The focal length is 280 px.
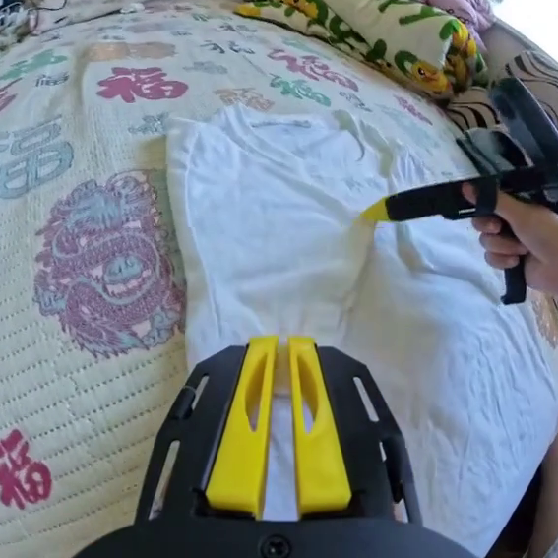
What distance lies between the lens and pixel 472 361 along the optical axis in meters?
0.229

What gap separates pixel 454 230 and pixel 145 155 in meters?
0.371

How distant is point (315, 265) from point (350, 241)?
0.050m

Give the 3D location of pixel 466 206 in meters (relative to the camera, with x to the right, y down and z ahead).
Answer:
(0.145, -0.063, 0.186)

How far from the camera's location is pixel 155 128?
0.255 m

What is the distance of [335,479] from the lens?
56 millimetres

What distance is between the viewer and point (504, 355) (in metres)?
0.253

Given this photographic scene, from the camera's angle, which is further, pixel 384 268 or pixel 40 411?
pixel 384 268

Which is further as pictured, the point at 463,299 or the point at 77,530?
the point at 463,299

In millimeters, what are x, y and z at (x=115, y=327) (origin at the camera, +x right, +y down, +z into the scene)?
(-100, 26, 150)

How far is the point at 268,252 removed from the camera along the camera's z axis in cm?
21.0

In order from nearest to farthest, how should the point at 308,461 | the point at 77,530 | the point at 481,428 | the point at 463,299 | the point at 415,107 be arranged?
the point at 308,461, the point at 77,530, the point at 481,428, the point at 463,299, the point at 415,107

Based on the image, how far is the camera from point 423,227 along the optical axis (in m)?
0.301

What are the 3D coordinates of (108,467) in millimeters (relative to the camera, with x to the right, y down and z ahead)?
(-97, 100, 111)

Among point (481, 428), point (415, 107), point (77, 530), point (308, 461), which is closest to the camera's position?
point (308, 461)

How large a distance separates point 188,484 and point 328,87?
0.579 m

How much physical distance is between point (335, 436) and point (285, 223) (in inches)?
7.29

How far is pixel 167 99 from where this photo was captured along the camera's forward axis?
29.1cm

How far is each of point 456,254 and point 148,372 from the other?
346 mm

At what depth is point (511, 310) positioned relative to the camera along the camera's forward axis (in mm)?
305

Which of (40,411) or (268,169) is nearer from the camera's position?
(40,411)

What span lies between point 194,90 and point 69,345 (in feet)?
1.127

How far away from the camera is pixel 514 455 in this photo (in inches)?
7.42
